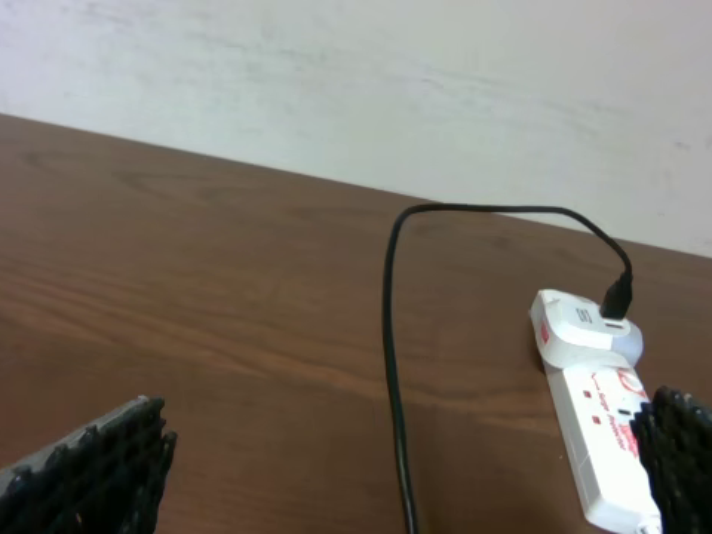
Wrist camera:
**Question:** Forward gap along the gripper's axis between gripper tips and the charger at x=392, y=341? Roughly is fine. Don't use digits.
**Answer:** twenty-four centimetres

**Question:** Forward gap along the gripper's axis between gripper tips and the socket at x=597, y=423? Roughly is fine. Don't use digits.
**Answer:** sixteen centimetres

**Question:** For the socket at x=597, y=423, what's the left/right correction for the gripper? Roughly is fine. Don't use digits.
**Answer:** right thirteen centimetres

